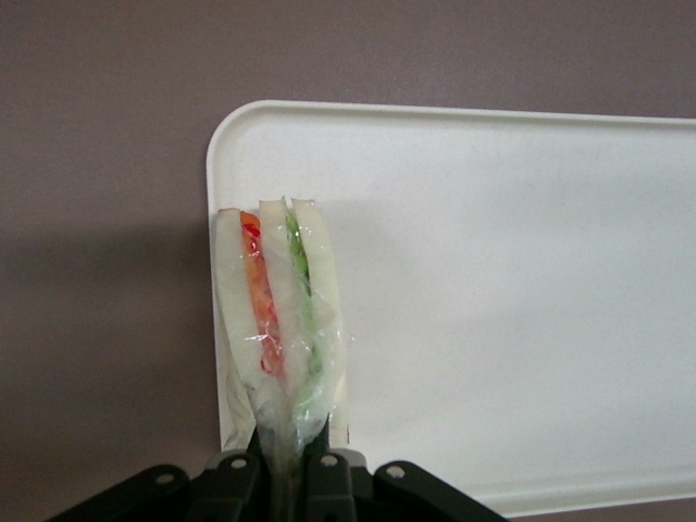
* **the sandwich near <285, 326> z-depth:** 5.4 in
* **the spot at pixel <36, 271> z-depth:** 8.9 in
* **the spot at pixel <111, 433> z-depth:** 9.8 in
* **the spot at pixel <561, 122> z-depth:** 10.2 in
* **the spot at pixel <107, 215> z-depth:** 9.0 in
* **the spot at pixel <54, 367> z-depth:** 9.4 in
